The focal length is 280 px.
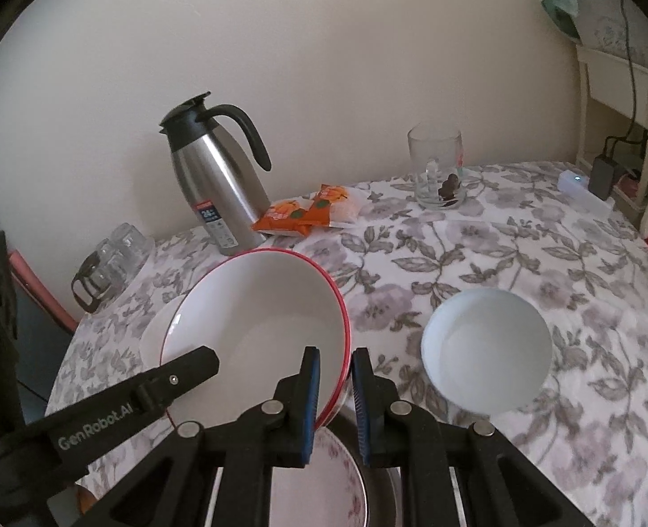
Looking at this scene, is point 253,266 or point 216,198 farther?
point 216,198

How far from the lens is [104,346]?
0.420 m

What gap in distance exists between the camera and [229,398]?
14.7 cm

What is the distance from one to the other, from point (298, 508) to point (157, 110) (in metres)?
0.699

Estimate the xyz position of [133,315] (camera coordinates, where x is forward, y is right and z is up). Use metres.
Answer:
(0.454, -0.390, -0.099)

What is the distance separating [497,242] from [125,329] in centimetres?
66.0

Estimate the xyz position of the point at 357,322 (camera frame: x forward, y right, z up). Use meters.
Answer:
(0.298, 0.037, -0.065)

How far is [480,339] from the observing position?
21.8 centimetres

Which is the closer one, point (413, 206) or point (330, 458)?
point (330, 458)

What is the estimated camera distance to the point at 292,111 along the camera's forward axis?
18.05 inches

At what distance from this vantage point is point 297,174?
547mm

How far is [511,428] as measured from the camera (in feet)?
0.534

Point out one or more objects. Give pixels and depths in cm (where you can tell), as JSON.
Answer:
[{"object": "steel jug", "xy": [215, 191], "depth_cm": 39.4}, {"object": "flowered cloth", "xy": [482, 259], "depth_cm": 30.1}, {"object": "glass mug", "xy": [438, 169]}, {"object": "round white bowl", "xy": [487, 351], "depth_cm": 21.3}]

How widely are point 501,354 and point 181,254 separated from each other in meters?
0.604

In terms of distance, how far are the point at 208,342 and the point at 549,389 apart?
11.48 inches

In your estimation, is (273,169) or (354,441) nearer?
(354,441)

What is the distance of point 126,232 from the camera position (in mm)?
554

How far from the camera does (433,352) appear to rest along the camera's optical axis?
8.15 inches
